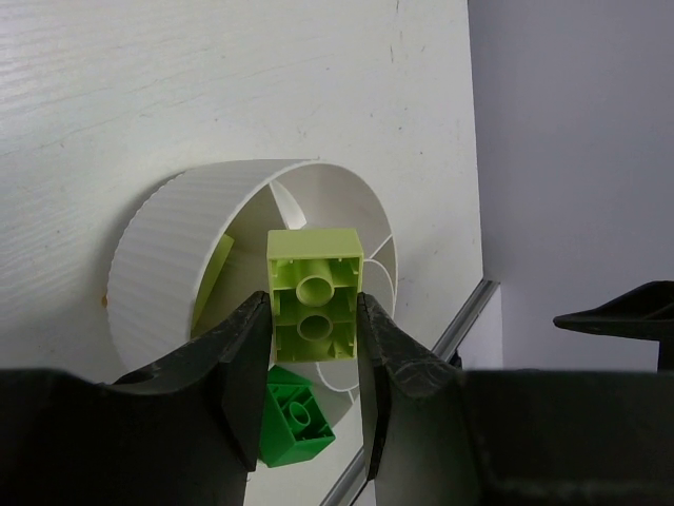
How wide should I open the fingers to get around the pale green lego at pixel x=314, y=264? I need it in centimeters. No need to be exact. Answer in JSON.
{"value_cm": 3}

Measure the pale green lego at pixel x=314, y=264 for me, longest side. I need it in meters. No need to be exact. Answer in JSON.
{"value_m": 0.05}

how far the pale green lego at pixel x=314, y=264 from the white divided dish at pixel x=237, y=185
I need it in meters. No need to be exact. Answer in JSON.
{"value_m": 0.06}

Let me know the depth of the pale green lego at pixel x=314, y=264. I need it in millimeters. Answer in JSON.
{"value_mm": 140}

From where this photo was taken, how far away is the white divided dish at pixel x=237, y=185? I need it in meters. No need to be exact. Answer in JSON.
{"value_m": 0.17}

